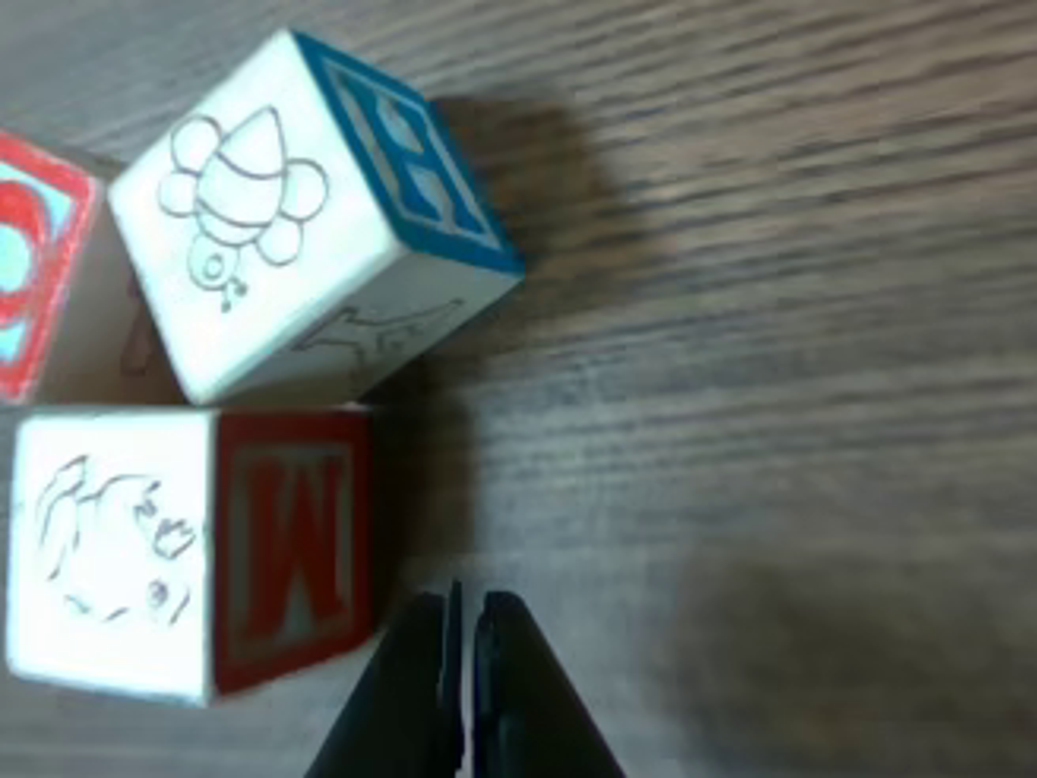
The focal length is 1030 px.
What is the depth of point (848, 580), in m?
0.103
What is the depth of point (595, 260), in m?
0.121
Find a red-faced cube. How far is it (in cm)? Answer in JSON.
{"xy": [20, 302], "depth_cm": 12.4}
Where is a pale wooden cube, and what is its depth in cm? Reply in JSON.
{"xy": [317, 238], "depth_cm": 10.3}
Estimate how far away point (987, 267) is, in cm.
10.1
